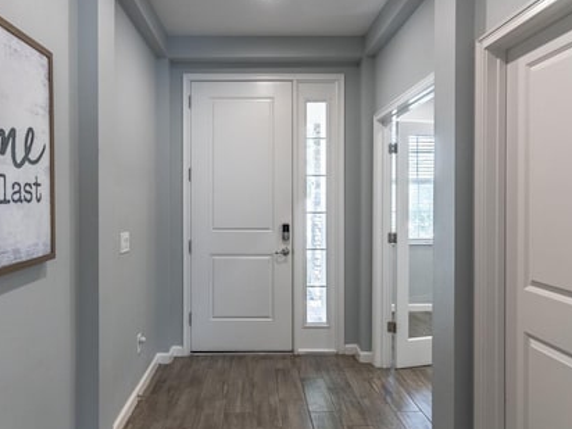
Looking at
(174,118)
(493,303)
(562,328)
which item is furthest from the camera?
(174,118)

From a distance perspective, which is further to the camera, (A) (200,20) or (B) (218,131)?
(B) (218,131)

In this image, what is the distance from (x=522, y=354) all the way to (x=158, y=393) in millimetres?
2264

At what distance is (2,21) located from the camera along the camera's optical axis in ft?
3.65

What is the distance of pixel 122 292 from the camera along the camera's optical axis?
2.39 metres

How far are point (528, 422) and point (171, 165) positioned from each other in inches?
113

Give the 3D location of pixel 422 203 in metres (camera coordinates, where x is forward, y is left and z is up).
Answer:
(4.15, -1.35, 0.13)

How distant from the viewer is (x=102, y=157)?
1.77 m

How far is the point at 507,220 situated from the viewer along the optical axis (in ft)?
5.76

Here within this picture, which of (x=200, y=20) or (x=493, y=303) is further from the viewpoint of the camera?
(x=200, y=20)

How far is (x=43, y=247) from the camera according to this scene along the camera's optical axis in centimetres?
137

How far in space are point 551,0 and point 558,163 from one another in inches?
21.4

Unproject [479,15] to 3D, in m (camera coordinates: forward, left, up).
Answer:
(1.79, -0.85, 0.88)

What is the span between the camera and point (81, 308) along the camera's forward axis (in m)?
1.74

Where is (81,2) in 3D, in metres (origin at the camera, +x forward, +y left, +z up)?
(1.67, 0.91, 0.95)

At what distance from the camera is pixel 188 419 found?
252cm

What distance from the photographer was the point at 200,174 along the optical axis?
345 cm

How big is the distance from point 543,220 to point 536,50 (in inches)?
25.1

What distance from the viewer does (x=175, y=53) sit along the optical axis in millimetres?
3214

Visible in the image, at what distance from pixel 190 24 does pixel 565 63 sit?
2491 mm

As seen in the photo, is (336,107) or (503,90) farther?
(336,107)

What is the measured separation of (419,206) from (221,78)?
2.33m

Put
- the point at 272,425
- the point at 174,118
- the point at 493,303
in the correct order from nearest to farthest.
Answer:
the point at 493,303, the point at 272,425, the point at 174,118
